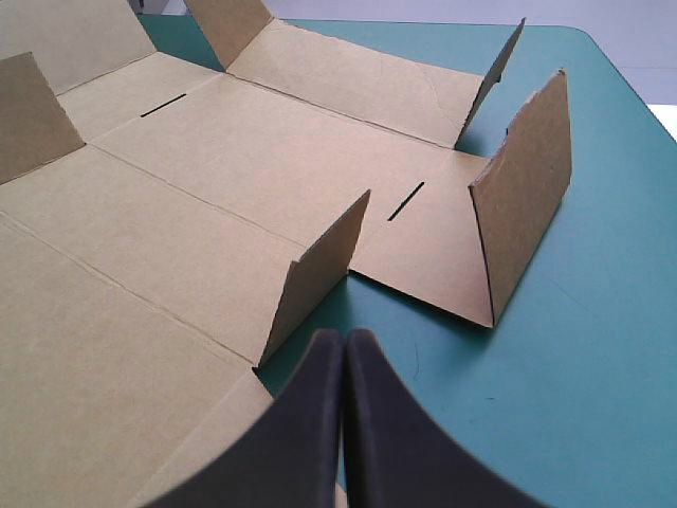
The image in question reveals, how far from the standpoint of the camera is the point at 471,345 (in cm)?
32.2

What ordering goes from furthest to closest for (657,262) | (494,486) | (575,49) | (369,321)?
(575,49) → (657,262) → (369,321) → (494,486)

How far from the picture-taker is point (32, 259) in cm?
36.3

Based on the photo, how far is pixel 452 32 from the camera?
696mm

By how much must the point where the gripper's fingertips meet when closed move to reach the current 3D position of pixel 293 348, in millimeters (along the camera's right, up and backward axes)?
(-28, -40, -194)

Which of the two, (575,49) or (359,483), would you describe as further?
(575,49)

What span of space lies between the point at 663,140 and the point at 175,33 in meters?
0.563

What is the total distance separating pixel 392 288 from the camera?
0.353m

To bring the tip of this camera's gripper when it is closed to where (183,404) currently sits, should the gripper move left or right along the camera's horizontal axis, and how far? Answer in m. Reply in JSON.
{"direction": "left", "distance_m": 0.085}

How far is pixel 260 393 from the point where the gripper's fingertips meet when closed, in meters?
0.185

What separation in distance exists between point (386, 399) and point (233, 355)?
238mm

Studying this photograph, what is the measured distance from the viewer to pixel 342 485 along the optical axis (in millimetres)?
104

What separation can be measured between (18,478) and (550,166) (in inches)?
14.86

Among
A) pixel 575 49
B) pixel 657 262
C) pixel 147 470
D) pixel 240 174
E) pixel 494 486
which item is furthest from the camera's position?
pixel 575 49

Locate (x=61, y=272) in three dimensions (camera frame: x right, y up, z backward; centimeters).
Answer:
(-18.5, -2.9, -35.5)

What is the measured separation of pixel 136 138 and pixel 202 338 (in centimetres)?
24.2

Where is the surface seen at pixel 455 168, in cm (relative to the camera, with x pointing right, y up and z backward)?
(10.4, 5.3, -46.0)

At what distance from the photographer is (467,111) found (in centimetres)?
53.2

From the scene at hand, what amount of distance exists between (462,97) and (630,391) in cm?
34.4

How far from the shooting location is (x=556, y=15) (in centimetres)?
81.6

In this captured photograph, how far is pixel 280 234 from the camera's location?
0.390 meters

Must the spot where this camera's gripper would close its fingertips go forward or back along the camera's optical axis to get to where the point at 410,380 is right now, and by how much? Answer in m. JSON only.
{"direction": "forward", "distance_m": 0.180}

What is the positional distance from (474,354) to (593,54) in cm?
49.9

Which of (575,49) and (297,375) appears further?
(575,49)

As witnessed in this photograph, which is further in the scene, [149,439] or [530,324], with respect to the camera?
[530,324]

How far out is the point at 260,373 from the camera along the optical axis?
30.2cm

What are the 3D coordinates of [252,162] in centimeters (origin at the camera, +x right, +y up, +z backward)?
(-7.4, 5.9, -45.8)
